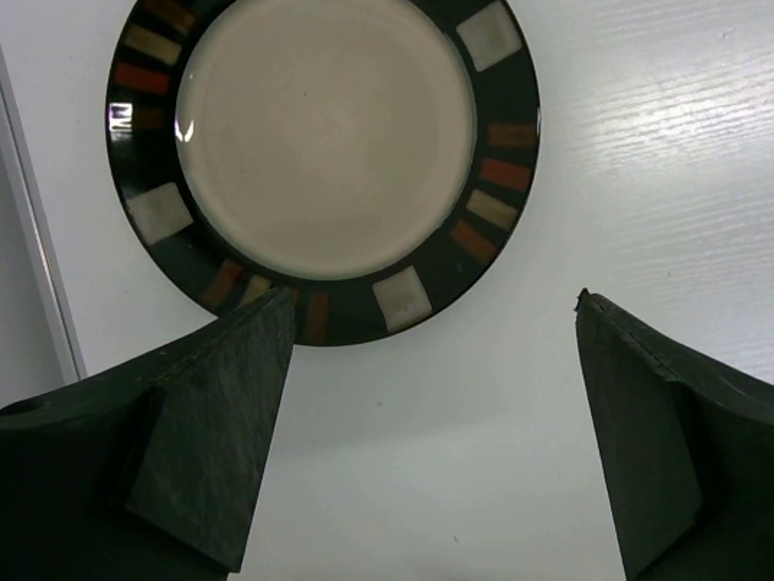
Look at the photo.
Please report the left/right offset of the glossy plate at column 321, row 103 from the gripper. left 6.7 centimetres
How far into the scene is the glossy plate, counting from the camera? 30.5 centimetres
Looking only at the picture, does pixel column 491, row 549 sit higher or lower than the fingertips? lower
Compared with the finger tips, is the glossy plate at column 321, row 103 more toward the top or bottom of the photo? top
